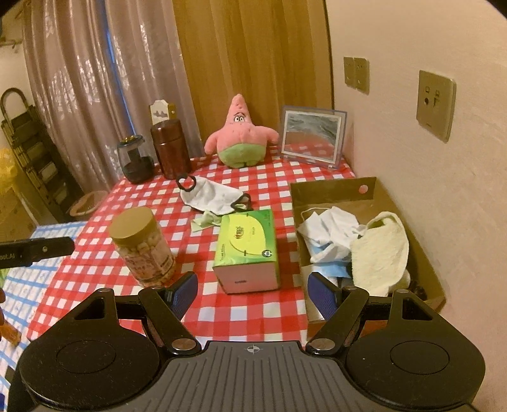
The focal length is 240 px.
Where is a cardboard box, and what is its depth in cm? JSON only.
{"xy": [245, 265], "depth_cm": 34.8}
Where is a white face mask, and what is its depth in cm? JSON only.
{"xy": [205, 195], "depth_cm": 62.1}
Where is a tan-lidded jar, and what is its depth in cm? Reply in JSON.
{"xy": [136, 235], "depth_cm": 36.6}
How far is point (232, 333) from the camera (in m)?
0.340
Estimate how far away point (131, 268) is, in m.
0.406
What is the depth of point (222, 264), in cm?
35.1
